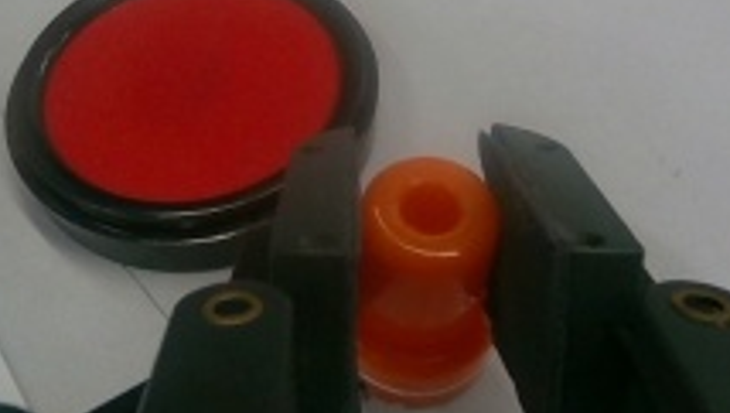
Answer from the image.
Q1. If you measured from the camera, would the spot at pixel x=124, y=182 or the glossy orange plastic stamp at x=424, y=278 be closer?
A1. glossy orange plastic stamp at x=424, y=278

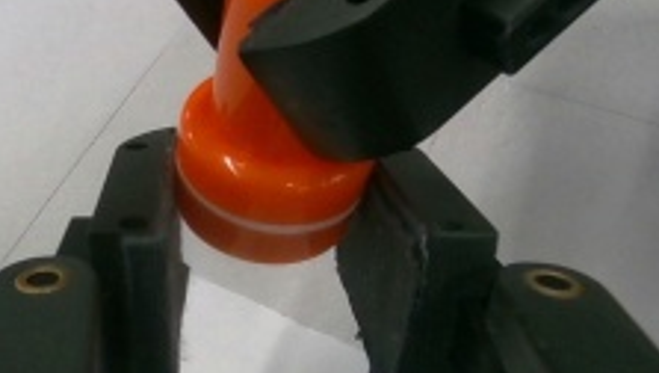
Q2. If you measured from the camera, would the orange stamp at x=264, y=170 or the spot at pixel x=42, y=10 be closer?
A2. orange stamp at x=264, y=170

